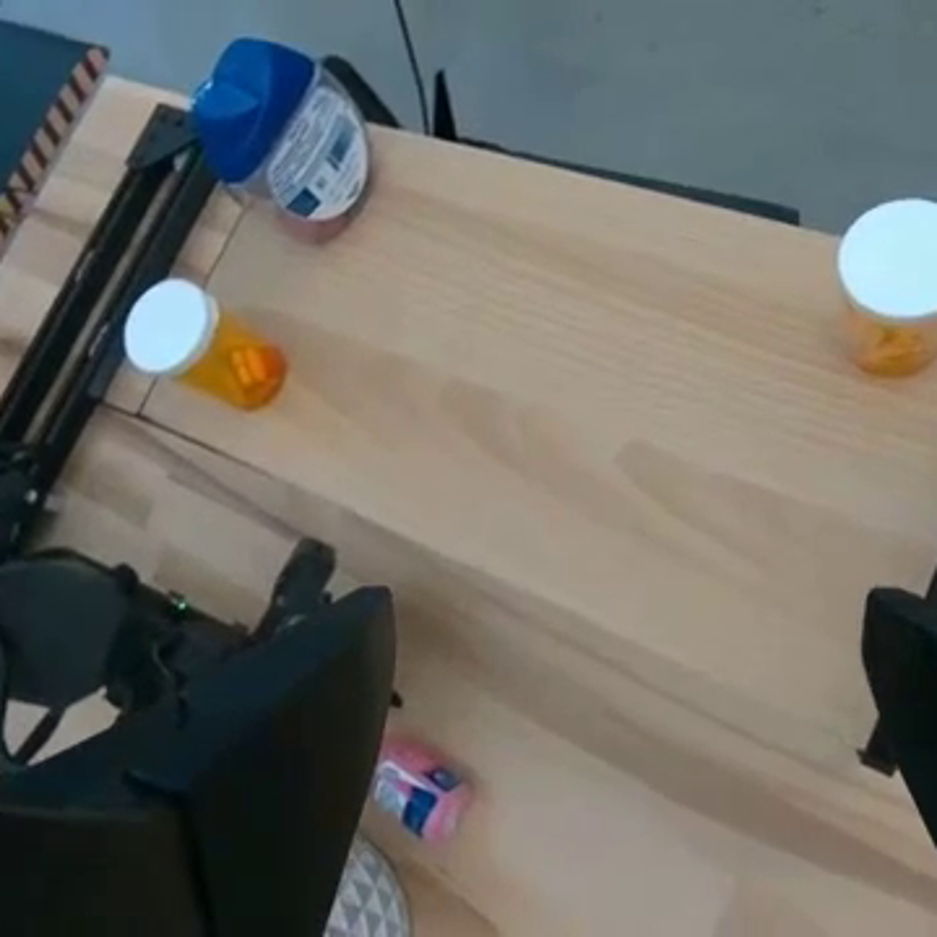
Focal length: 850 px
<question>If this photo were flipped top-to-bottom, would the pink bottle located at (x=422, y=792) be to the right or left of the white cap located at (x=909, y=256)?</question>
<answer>Left</answer>
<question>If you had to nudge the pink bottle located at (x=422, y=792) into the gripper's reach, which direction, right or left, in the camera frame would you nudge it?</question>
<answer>Right</answer>
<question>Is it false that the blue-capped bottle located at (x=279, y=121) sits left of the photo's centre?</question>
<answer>No</answer>
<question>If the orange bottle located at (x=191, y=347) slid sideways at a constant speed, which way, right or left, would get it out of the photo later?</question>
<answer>Right</answer>
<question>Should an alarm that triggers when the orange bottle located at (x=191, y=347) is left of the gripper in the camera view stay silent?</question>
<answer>No</answer>
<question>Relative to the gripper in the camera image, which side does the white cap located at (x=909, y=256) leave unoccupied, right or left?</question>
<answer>Left</answer>
